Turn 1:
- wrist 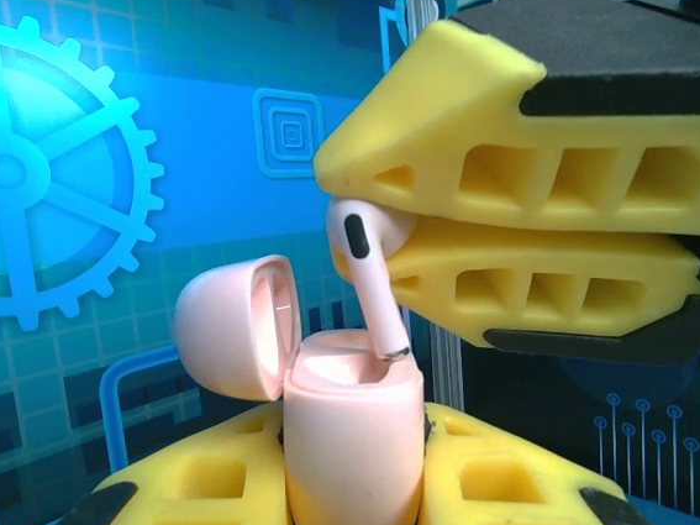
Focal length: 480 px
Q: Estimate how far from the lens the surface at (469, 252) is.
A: 0.083 m.
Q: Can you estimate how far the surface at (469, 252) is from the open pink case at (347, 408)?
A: 0.036 m.
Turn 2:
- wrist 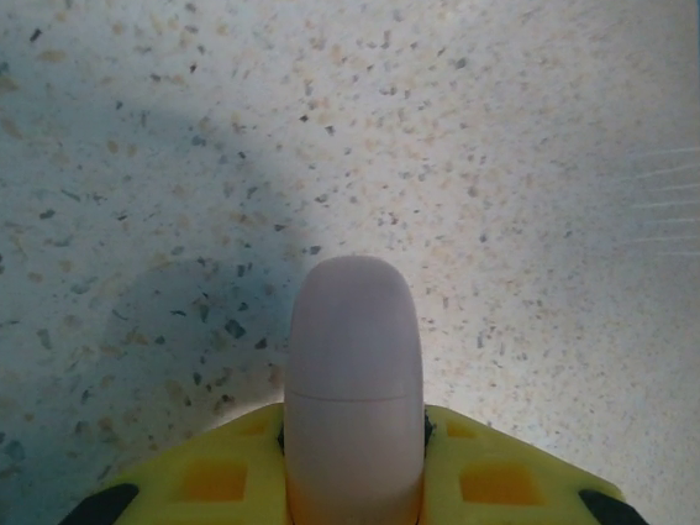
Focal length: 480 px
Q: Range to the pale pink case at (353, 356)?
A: 0.068 m.
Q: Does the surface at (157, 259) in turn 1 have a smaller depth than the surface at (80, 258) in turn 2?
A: No.
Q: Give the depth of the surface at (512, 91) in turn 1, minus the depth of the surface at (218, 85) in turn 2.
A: -0.039 m.
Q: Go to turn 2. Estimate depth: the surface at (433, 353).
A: 0.151 m.
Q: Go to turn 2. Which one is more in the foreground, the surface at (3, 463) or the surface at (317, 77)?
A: The surface at (3, 463).
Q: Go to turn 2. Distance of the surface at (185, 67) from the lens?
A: 0.096 m.
